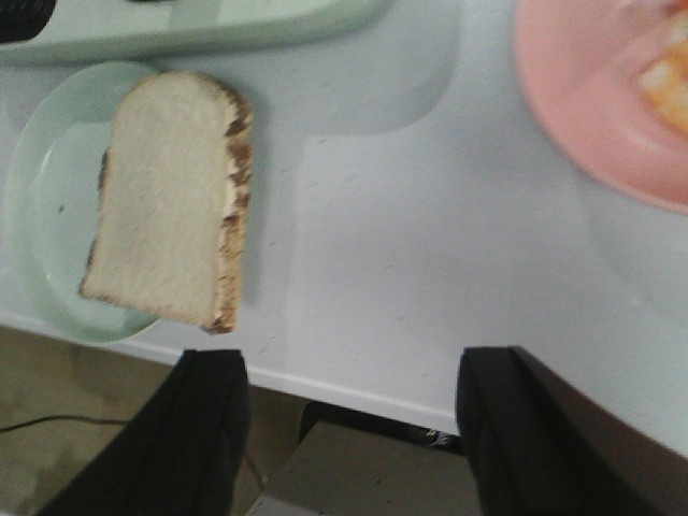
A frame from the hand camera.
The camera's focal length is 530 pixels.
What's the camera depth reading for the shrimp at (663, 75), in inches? Close to 8.5 inches.
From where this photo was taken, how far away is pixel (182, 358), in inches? I'd estimate 4.2 inches.
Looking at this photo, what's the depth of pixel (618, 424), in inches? Close to 3.2 inches.
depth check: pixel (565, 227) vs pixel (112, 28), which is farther pixel (112, 28)
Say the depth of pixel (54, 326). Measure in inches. That's 14.0 inches.
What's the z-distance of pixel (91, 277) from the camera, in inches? Pixel (91, 277) sits about 12.7 inches away.
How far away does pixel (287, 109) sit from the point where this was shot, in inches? 12.2 inches, roughly.
